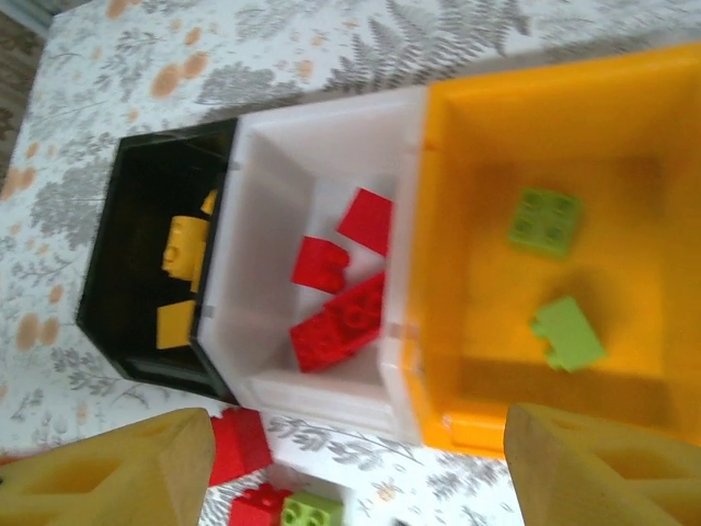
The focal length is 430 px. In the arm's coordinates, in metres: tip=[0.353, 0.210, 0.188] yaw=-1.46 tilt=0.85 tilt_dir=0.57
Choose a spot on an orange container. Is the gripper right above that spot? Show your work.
Orange container: at (613, 99)
Where the gripper would land: (479, 407)
Error right in the picture ≈ 0.078 m
Error up in the picture ≈ 0.131 m
Picture right, in the arm's axes = (cos(yaw), sin(yaw)) = (cos(-1.46), sin(-1.46)) = (0.111, -0.994)
Picture up, in the arm's axes = (-sin(yaw), cos(yaw)) = (0.994, 0.111)
Move = error right × picture right + error up × picture up = 0.078 × (0.111, -0.994) + 0.131 × (0.994, 0.111) = (0.139, -0.063) m
Target = tip + move = (0.353, 0.210) + (0.139, -0.063) = (0.492, 0.147) m
Length of the move = √(0.139² + (-0.063)²) = 0.153 m
Lined up (within 0.02 m)? 0.153 ≥ 0.02, so no
